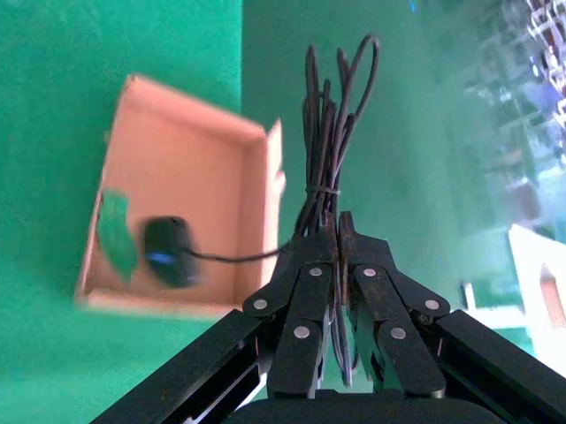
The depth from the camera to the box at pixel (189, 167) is 0.46 m.
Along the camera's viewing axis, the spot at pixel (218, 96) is 0.51 m out.
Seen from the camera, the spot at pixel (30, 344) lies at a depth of 0.33 m.
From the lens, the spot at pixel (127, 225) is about 0.40 m away.
